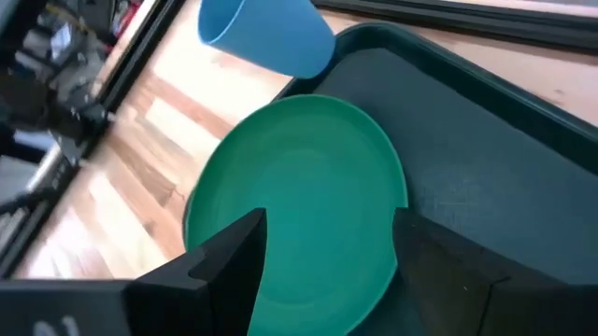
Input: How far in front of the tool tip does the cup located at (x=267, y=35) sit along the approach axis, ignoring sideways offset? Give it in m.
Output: 0.156
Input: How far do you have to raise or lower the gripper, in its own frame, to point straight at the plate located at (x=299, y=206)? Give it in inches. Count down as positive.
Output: 3.7
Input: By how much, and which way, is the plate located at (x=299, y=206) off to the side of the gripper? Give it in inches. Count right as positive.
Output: -0.5
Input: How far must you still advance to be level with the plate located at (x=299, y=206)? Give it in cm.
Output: 18.9
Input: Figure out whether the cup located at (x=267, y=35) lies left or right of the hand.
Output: left
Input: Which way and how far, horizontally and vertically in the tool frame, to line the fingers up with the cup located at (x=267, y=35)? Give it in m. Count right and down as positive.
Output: (-0.037, -0.070)
